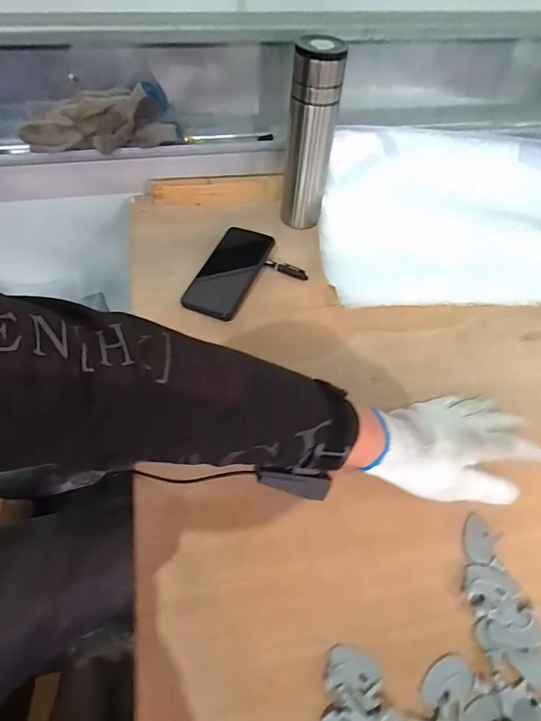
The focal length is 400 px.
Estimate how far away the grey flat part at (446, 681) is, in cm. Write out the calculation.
Edge pixels: (459, 656), (425, 705)
Physical span ≈ 4.6 cm
Span in pixels = sqrt((459 - 425)^2 + (705 - 656)^2) = 60 px
Depth = focal length * physical span / span in pixels = 400 * 4.6 / 60 = 30.7 cm
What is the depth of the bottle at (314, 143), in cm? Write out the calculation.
Edge pixels: (322, 36), (304, 229)
Physical span ≈ 27.4 cm
Span in pixels = sqrt((322 - 304)^2 + (229 - 36)^2) = 194 px
Depth = focal length * physical span / span in pixels = 400 * 27.4 / 194 = 56.5 cm
